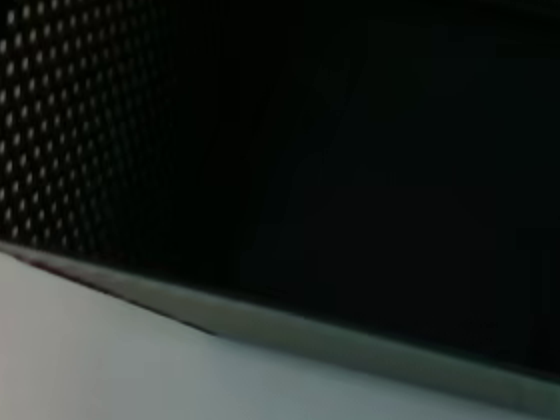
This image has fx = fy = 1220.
depth reading for the pen holder located at (331, 103): 23.3 cm
3D dist the pen holder located at (331, 103) to the point at (457, 293): 4.4 cm
the point at (411, 169) depth estimate: 22.8 cm
nearer to lens (the point at (457, 293) / the point at (129, 149)): the point at (129, 149)
distance the point at (419, 203) to the point at (317, 171): 2.0 cm
distance between the point at (411, 169) and the point at (269, 289): 3.5 cm
